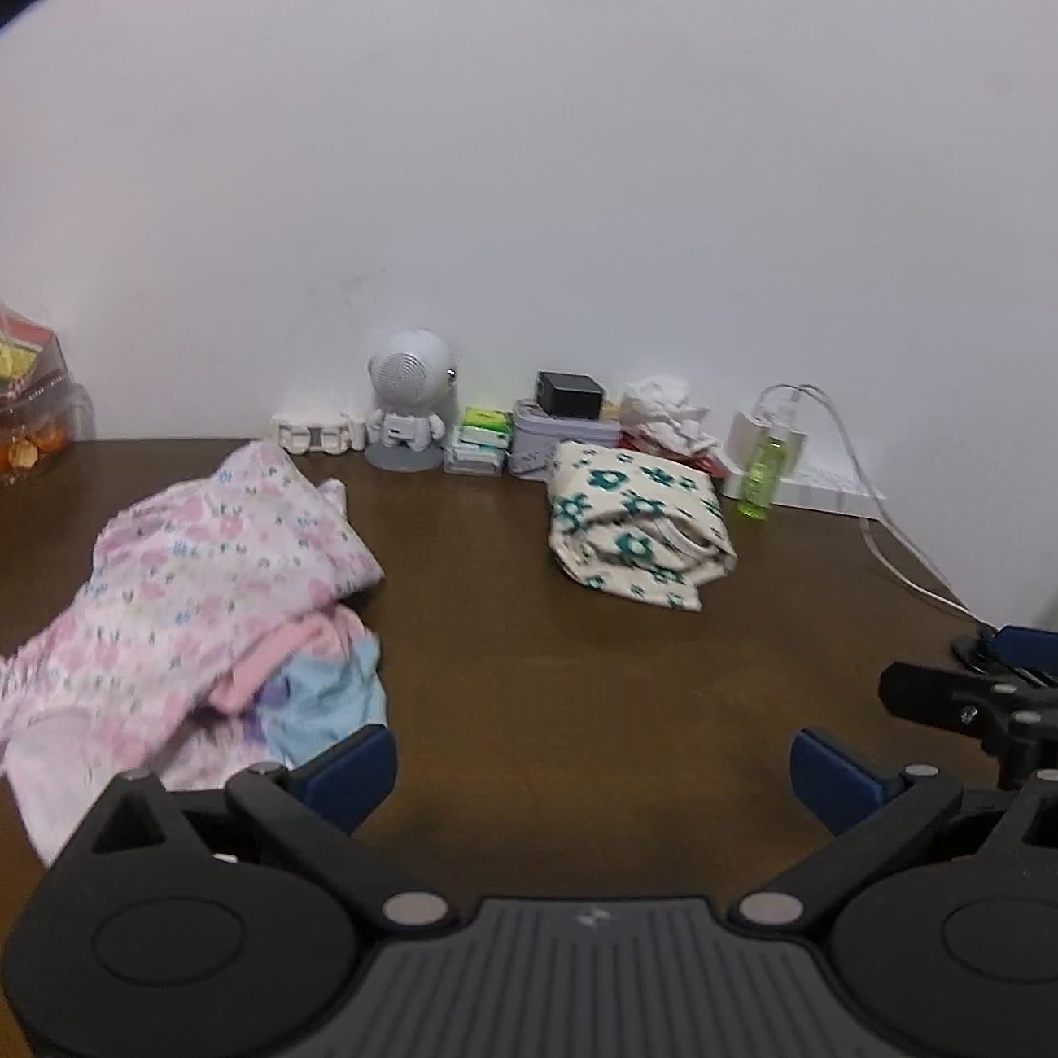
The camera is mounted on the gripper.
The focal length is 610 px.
(1) Estimate the camera's range to the white round gadget near (413, 376).
Solution: Approx. 513 mm
(2) What does the garment near (638, 526) measure across?
Solution: Approx. 136 mm
(3) What is the distance between the camera and the garment near (638, 526)?
Solution: Approx. 440 mm
